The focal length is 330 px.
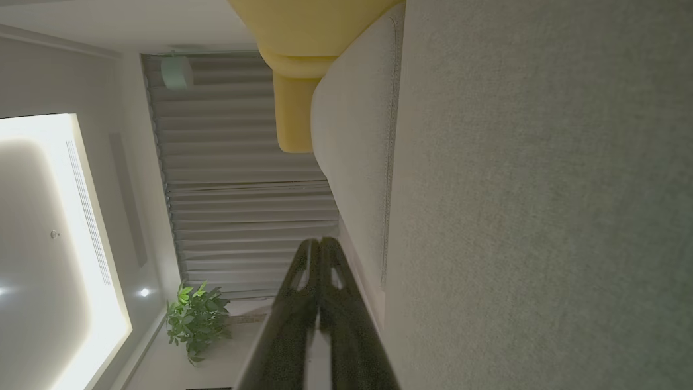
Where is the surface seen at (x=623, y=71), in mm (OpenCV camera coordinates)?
(97, -43, 123)

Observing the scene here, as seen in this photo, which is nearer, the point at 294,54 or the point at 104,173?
the point at 294,54

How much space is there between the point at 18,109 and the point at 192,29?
131.9 centimetres

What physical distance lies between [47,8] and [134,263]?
9.071 feet

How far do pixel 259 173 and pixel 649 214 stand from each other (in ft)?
12.58

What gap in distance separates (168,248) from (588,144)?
4.42 m

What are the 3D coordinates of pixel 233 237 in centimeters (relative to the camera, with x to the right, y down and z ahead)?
(-141.8, 52.9, 394.9)

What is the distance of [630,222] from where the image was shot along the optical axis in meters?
0.12

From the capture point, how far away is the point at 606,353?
0.13 metres

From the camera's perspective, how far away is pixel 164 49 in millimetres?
3098

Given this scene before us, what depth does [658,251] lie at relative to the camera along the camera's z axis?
110 mm

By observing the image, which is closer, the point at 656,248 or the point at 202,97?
the point at 656,248

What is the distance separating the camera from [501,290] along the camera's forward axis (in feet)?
0.60

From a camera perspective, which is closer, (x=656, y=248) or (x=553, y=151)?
(x=656, y=248)

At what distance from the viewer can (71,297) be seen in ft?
8.36

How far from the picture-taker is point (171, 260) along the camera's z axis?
3.89 m

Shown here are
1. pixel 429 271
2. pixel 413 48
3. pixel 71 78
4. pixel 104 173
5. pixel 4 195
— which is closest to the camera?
pixel 429 271

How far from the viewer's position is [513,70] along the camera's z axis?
0.589 ft

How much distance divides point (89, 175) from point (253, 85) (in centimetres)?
182.7

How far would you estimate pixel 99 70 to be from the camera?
2940mm

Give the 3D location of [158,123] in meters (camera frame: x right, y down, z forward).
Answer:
(-2.079, -0.797, 3.492)

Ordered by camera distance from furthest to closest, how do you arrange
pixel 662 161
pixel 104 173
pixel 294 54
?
pixel 104 173
pixel 294 54
pixel 662 161

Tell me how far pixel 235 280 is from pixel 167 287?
35.27 inches
